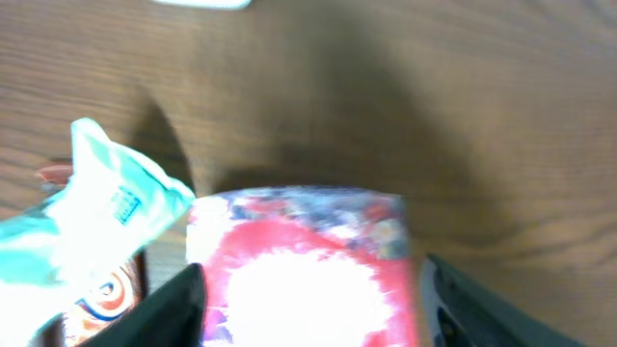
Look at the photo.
(1) I need to center on the pale green packet. Shift left or right?
Solution: left
(2) How far away does the pale green packet sit from the point where this was shot (m)?
Solution: 0.16
